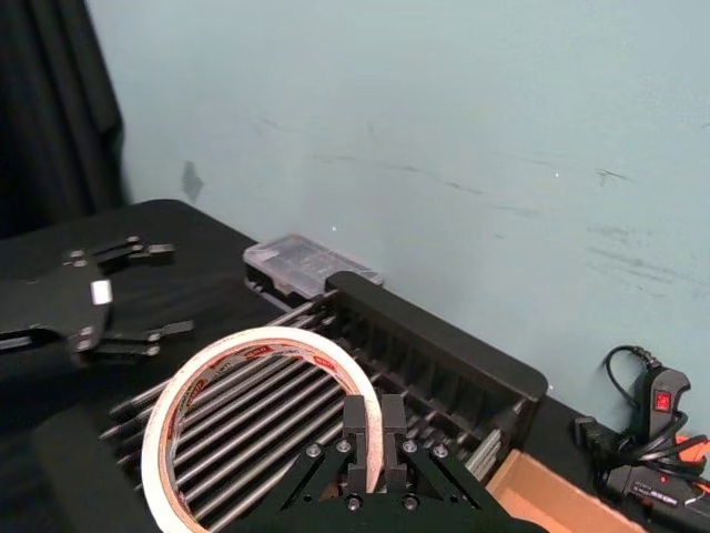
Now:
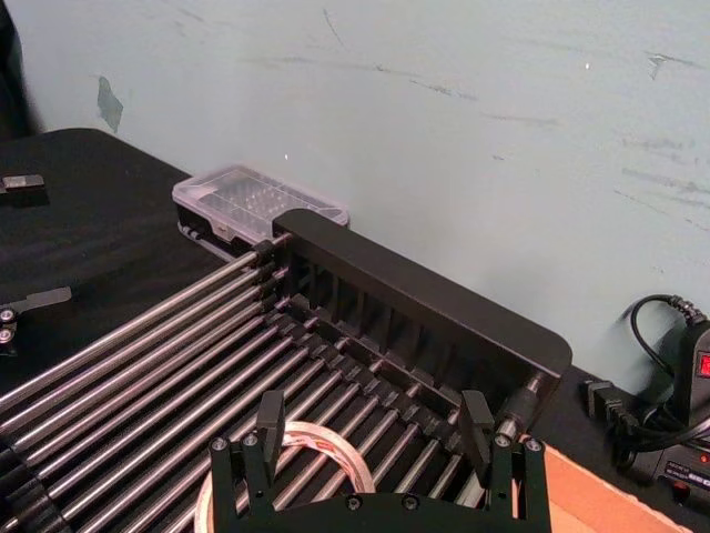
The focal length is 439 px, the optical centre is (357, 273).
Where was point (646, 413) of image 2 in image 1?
[620, 443]
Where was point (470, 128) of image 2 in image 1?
[477, 214]
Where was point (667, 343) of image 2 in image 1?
[637, 387]
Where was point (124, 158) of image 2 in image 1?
[202, 224]
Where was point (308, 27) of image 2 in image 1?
[357, 136]
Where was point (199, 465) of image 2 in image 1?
[264, 460]
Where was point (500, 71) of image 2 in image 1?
[497, 175]
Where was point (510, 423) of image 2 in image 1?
[496, 432]
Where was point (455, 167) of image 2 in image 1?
[466, 242]
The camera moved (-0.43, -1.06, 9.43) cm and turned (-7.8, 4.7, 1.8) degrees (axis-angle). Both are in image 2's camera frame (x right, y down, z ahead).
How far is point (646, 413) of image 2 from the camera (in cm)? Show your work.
Match in image 1: (620, 443)
Lens distortion: small
Without the rotation = (620, 443) rotated by (7.8, -4.7, -1.8) degrees = (568, 365)
Parallax in x = 568 − 646 = -78 px
Pixels from centre = 568 − 357 = 211 px
Depth = (focal length × move right − pixels from centre × move ahead) ÷ parallax = (439 × (-0.43) − 211 × 9.43) ÷ (-78) = (-188.77 − 1989.73) ÷ (-78) = -2178.5 ÷ (-78) = 27.9 cm
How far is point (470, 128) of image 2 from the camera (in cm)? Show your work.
Match in image 1: (477, 214)
Lens distortion: small
Without the rotation = (477, 214) rotated by (7.8, -4.7, -1.8) degrees = (439, 150)
Parallax in x = 439 − 470 = -31 px
Pixels from centre = 439 − 357 = 82 px
Depth = (focal length × move right − pixels from centre × move ahead) ÷ parallax = (439 × (-0.43) − 82 × 9.43) ÷ (-31) = (-188.77 − 773.26) ÷ (-31) = -962.03 ÷ (-31) = 31.0 cm
